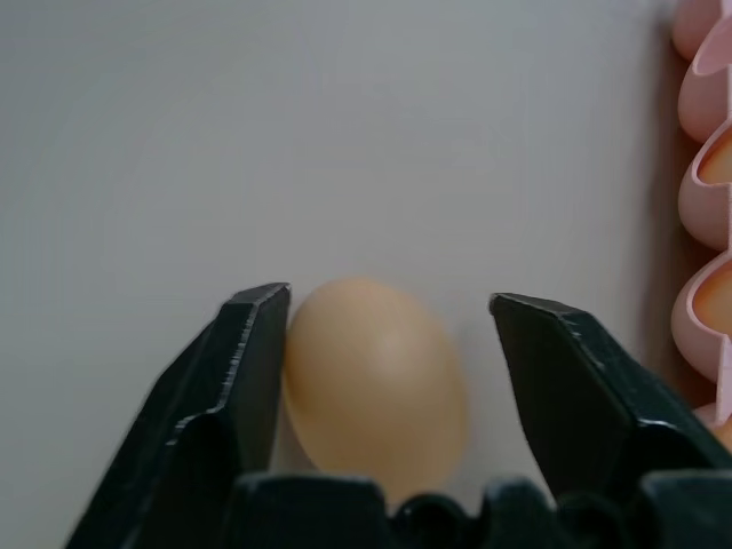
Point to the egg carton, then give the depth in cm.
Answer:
(703,229), 13.9 cm

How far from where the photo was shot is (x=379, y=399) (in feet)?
0.276

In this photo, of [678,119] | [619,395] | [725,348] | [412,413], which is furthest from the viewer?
[678,119]

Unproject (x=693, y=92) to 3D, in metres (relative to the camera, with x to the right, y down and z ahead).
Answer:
(0.119, -0.065, 0.159)

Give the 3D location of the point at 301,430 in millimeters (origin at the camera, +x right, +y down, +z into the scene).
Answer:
(-12, 32, 93)

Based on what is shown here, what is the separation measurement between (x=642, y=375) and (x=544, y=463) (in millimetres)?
29

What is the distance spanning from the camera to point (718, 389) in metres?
0.111

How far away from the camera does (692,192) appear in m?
0.142

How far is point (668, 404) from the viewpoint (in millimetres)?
60

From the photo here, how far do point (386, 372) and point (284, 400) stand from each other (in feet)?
0.096

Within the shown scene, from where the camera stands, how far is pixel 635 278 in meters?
0.146

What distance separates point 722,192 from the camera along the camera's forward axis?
0.426 ft

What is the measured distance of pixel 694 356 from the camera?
12.7cm

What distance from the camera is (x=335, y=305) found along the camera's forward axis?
0.094 m

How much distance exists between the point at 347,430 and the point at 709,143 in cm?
14.3

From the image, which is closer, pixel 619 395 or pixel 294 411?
pixel 619 395

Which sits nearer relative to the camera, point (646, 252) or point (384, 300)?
point (384, 300)

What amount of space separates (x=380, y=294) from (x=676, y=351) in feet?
0.352
